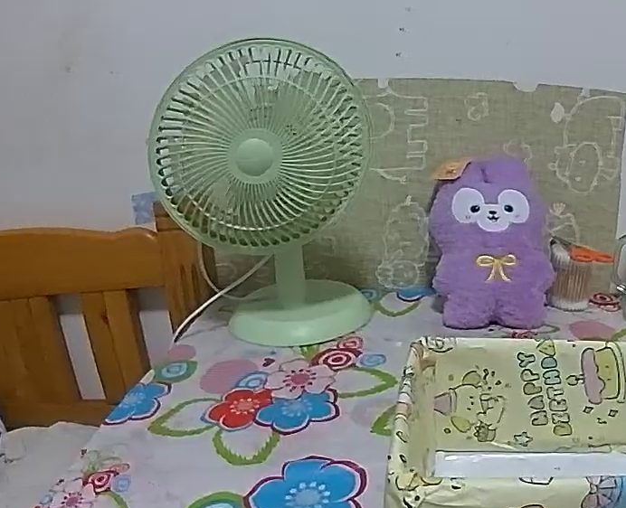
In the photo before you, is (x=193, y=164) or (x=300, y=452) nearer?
(x=300, y=452)

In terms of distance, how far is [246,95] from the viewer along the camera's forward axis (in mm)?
508

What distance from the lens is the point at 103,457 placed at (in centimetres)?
42.6

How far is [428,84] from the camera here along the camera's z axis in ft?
2.25

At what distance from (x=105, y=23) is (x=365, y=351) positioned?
609 mm

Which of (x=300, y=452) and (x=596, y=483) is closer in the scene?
(x=596, y=483)

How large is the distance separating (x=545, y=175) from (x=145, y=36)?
588mm

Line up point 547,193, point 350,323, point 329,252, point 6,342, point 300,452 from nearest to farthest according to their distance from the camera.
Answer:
point 300,452 < point 350,323 < point 547,193 < point 329,252 < point 6,342

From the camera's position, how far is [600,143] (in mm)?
655

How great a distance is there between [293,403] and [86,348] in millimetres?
532

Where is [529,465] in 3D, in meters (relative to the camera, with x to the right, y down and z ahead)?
(0.146, 0.144, 0.341)

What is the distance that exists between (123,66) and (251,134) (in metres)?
0.37

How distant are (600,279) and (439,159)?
0.844ft

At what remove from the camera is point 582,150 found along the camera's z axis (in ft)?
2.17

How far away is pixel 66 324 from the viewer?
0.87 m

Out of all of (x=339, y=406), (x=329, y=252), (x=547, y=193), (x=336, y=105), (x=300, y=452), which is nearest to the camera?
(x=300, y=452)

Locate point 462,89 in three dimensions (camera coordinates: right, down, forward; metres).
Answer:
(0.179, -0.216, 0.678)

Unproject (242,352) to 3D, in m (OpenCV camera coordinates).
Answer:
(-0.078, 0.104, 0.600)

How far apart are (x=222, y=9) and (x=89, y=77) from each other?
0.729ft

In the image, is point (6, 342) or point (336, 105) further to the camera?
point (6, 342)

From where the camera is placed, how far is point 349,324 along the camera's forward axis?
0.63 m

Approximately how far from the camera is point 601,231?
682 mm

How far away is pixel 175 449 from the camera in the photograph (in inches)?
16.97
